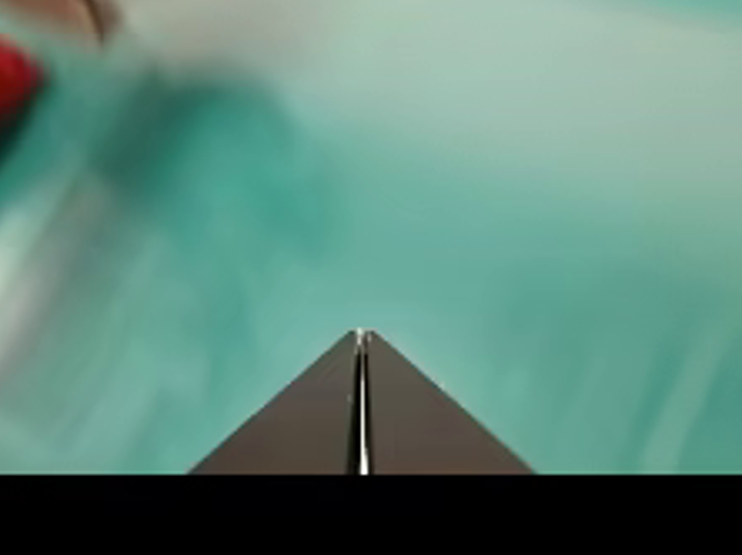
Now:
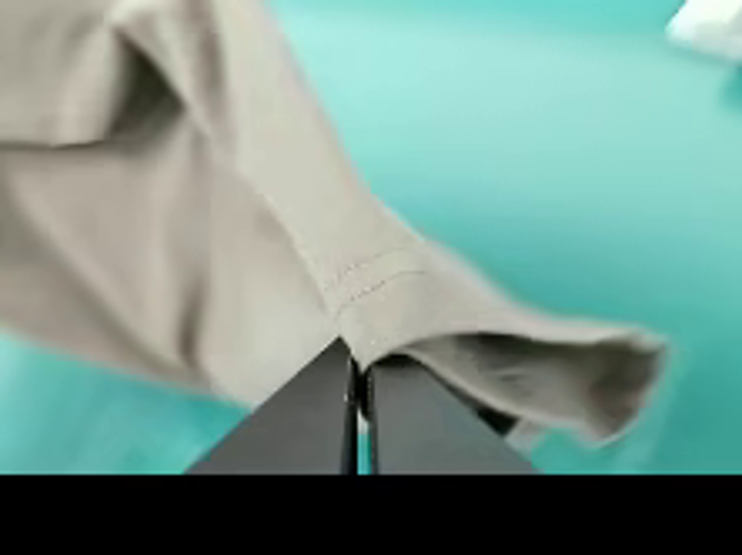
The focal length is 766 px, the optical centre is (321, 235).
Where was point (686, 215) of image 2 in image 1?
out of view
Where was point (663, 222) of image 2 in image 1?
out of view
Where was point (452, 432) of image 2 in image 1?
on the gripper
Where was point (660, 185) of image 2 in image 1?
out of view
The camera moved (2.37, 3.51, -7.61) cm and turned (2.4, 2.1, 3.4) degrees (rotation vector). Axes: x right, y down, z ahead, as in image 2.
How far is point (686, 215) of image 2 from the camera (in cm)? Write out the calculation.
In image 1: out of view, so can't triangulate
Estimated depth ≈ 54.2 cm
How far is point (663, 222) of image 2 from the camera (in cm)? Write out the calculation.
In image 1: out of view, so can't triangulate
Estimated depth ≈ 54.2 cm
